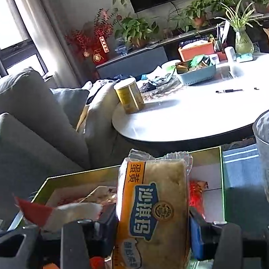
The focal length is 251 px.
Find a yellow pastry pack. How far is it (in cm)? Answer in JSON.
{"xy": [153, 217], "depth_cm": 11.2}
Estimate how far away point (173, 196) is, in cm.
11.3
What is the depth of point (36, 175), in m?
0.570
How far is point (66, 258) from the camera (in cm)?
6.8
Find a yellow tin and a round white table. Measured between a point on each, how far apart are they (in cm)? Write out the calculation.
Yellow tin: at (129, 95), depth ≈ 86.6 cm
Round white table: at (216, 109), depth ≈ 69.0 cm
Difference in the image plane ≈ 27.2 cm
Depth difference = 86.6 - 69.0 = 17.6 cm
Total distance = sqrt(difference in the image plane^2 + depth difference^2) = sqrt(27.2^2 + 17.6^2) = 32.4 cm
